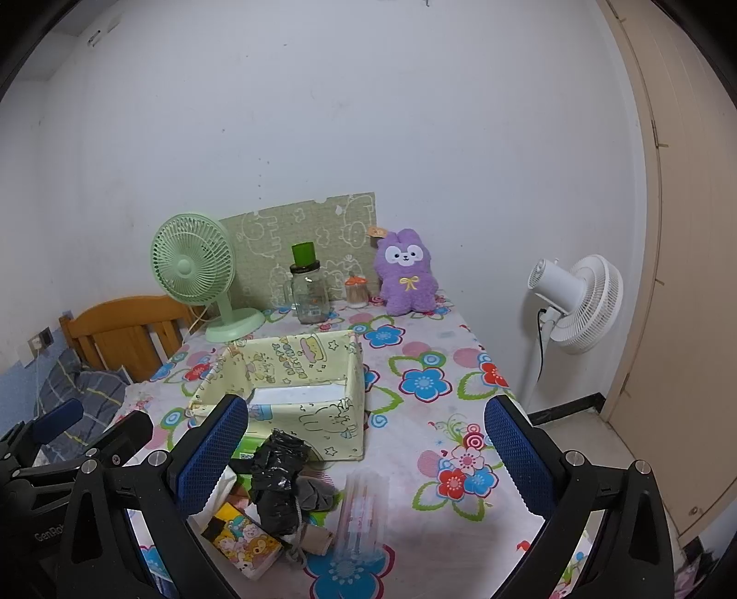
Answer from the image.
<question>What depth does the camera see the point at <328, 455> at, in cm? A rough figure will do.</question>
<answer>About 29 centimeters</answer>
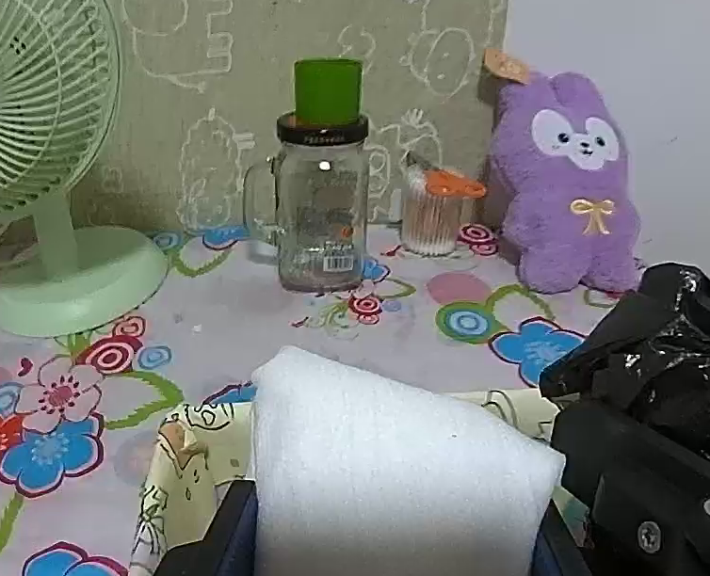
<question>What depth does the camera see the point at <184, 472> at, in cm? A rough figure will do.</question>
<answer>About 21 centimeters</answer>
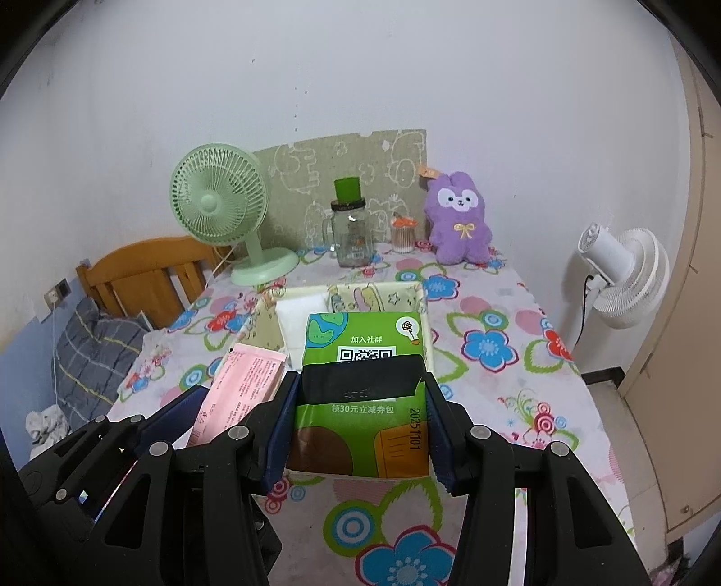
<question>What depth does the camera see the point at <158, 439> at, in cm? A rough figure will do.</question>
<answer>About 10 centimeters</answer>
